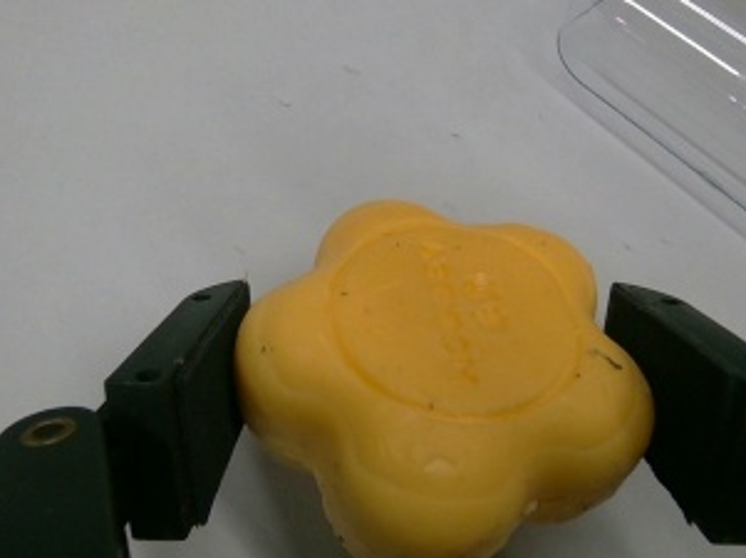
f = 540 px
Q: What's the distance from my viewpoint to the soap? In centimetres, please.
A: 7
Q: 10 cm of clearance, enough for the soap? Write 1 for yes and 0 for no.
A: 1
